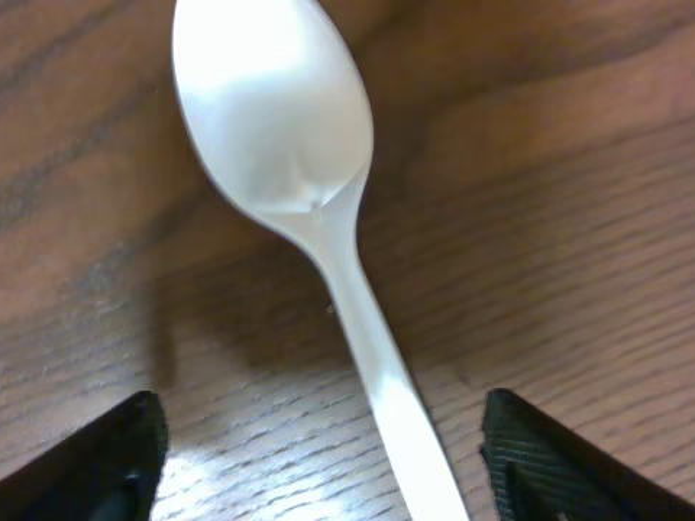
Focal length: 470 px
The camera is separated from the point at (175, 261) by 10 cm.
From the lens, the point at (659, 322) is about 12 cm away.
The camera is separated from the point at (287, 463) by 11 cm.
The point at (497, 243) has a depth from the camera of 11 cm.
